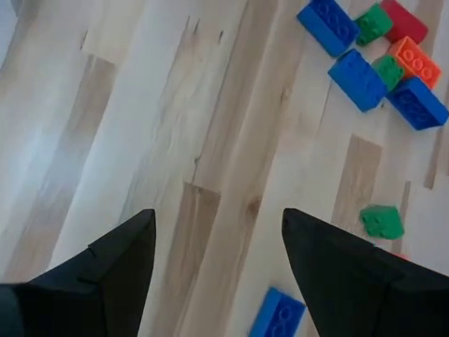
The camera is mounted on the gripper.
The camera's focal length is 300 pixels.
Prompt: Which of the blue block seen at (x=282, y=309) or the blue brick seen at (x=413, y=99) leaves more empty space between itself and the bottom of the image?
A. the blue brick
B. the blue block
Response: A

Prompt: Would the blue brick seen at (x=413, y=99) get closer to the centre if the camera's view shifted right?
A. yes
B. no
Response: A

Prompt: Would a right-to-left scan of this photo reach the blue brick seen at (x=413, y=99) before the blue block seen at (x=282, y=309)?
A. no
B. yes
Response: B

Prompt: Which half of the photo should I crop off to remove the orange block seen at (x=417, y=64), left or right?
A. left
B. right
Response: B

